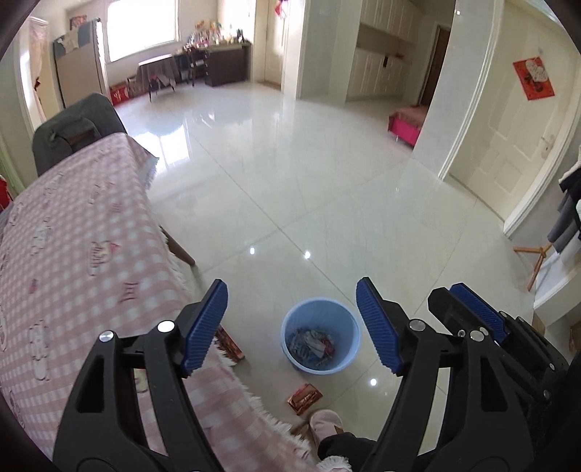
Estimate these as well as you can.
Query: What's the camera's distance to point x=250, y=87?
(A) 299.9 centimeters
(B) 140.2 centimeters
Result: A
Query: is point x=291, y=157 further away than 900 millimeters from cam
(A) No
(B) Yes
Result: B
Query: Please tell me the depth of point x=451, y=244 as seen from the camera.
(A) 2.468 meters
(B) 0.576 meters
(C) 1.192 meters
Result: C
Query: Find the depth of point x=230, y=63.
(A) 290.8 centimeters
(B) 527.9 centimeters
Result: A
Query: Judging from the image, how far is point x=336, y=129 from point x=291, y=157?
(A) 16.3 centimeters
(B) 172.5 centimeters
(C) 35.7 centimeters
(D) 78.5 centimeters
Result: D
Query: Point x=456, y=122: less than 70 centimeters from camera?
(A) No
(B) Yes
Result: A
